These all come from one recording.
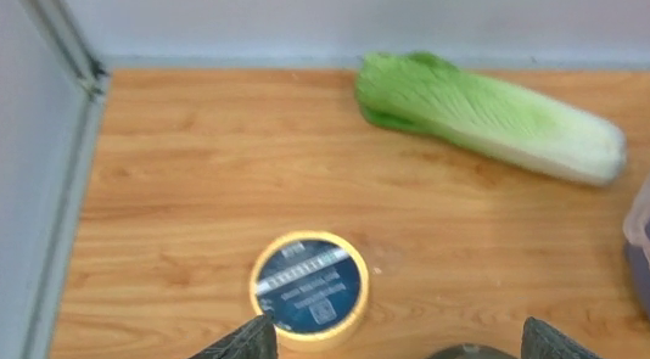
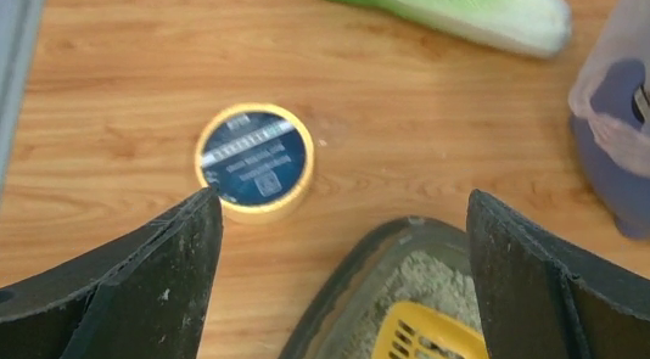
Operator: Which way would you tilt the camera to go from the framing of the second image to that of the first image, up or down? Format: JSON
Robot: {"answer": "up"}
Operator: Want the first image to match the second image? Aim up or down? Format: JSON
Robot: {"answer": "down"}
